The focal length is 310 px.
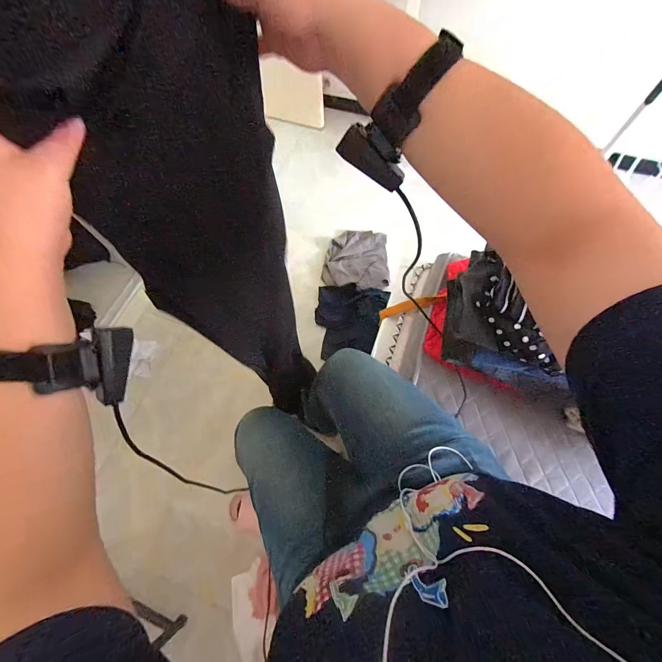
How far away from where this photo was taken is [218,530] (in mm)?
1011

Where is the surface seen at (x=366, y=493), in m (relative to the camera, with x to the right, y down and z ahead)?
(0.061, 0.282, 0.535)

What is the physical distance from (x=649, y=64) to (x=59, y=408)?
1.878m

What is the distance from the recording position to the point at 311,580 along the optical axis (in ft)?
0.932

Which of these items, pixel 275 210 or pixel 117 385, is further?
pixel 275 210

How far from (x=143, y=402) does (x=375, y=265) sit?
1111 mm

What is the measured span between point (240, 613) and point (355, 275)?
1.212 meters

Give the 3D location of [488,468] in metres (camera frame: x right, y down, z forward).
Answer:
(0.262, 0.230, 0.516)

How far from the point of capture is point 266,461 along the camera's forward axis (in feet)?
2.133

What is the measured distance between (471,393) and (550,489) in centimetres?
23.6

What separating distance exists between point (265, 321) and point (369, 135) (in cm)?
36.8

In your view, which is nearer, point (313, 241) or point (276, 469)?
point (276, 469)

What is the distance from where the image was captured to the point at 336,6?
22.1cm

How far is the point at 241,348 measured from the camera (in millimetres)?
582

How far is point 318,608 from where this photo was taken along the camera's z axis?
0.248 m

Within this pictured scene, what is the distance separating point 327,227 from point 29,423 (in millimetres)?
1420

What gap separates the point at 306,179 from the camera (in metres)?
1.407

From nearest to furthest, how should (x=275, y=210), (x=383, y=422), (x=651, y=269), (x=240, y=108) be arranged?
1. (x=651, y=269)
2. (x=240, y=108)
3. (x=275, y=210)
4. (x=383, y=422)

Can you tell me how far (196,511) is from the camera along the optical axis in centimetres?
101.6

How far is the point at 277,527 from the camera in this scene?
573mm

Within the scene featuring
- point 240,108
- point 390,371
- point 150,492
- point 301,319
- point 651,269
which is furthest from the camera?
point 301,319

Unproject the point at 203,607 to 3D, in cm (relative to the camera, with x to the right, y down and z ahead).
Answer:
(-38.0, 82.3, 91.9)

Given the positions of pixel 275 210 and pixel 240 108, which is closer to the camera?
pixel 240 108
